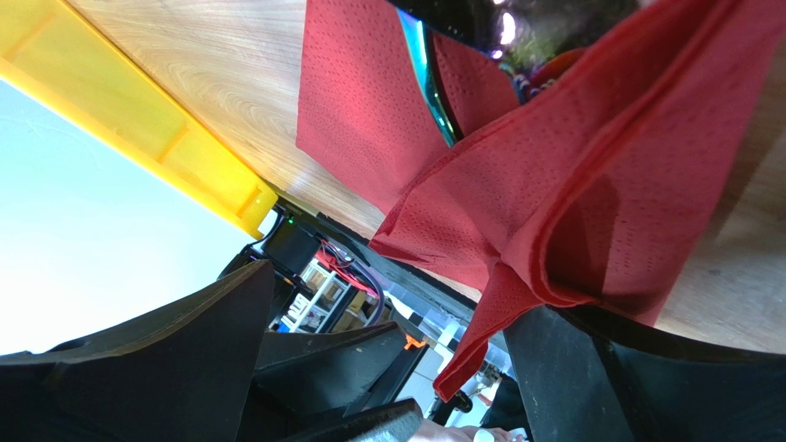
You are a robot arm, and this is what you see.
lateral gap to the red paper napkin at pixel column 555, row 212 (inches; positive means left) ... -1.3
